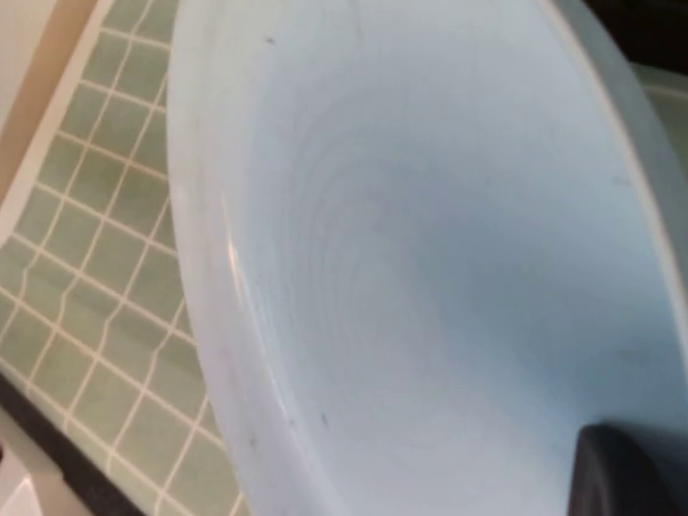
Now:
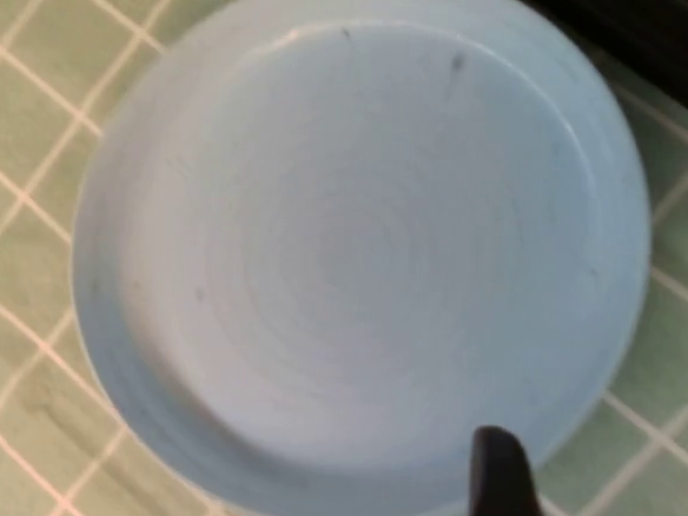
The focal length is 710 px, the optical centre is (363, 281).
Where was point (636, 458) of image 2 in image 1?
out of view
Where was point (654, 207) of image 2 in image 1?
out of view
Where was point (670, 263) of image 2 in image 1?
out of view
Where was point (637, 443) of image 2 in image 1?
out of view
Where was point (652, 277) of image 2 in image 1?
out of view
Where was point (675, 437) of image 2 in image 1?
out of view
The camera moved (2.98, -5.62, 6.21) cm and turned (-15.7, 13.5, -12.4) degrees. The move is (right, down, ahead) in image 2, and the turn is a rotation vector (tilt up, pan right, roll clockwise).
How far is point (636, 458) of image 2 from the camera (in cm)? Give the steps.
In image 1: out of view, so can't triangulate
Depth ≈ 22.6 cm
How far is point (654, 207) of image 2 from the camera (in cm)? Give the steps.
In image 1: out of view, so can't triangulate
Depth ≈ 22.8 cm
